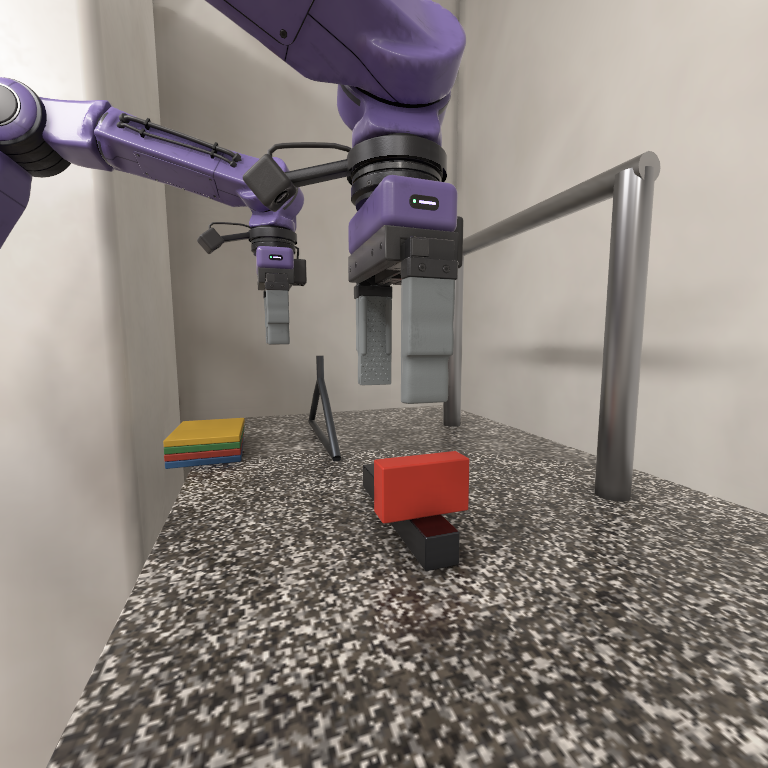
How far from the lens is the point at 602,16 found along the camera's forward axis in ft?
2.99

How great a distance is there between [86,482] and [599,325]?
46.29 inches

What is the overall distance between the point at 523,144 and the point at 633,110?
38.6 centimetres

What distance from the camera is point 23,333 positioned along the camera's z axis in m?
0.69

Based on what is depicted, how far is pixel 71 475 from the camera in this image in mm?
740

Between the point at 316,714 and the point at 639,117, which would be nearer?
the point at 316,714

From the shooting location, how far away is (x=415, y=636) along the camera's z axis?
28.2cm

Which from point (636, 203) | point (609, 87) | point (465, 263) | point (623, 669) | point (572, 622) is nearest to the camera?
point (623, 669)

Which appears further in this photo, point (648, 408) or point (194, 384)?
point (194, 384)

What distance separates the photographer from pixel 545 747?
0.674ft

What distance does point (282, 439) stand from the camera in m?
0.83

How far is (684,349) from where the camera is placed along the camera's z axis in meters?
0.77

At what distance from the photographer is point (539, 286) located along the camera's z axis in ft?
3.77

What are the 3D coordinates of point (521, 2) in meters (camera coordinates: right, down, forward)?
(0.417, -1.157, 1.173)

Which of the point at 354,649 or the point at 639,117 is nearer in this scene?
the point at 354,649

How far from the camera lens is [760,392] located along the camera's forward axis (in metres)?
0.66

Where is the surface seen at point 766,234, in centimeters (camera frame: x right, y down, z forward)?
(63.2, -24.7, 63.9)

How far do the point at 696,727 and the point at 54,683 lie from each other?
3.534 feet

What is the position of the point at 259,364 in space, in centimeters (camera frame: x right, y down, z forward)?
(-45.6, -7.1, 141.6)

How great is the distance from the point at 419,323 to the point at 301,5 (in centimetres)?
18.0

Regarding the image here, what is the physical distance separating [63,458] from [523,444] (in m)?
0.89

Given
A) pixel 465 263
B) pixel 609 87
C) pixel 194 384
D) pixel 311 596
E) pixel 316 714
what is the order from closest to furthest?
pixel 316 714 → pixel 311 596 → pixel 609 87 → pixel 194 384 → pixel 465 263

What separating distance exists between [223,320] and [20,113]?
0.89m
